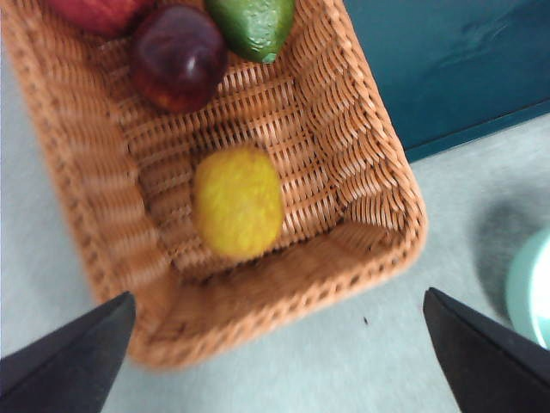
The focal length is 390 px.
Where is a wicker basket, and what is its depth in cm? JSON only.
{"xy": [123, 158], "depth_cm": 26.6}
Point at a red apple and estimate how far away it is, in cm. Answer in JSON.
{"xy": [178, 53], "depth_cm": 22.9}
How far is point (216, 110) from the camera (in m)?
0.287
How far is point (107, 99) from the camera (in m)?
0.274
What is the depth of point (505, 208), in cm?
31.8
